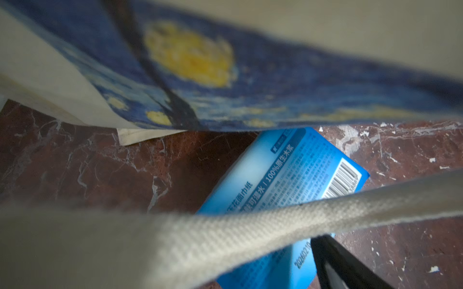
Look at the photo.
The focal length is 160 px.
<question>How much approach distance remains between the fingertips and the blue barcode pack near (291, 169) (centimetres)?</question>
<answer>4.0</answer>
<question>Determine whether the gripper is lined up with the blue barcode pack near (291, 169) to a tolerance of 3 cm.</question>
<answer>No.</answer>
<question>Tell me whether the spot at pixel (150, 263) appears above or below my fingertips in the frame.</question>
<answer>Below.</answer>
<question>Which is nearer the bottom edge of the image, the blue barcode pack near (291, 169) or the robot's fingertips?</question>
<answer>The robot's fingertips.</answer>
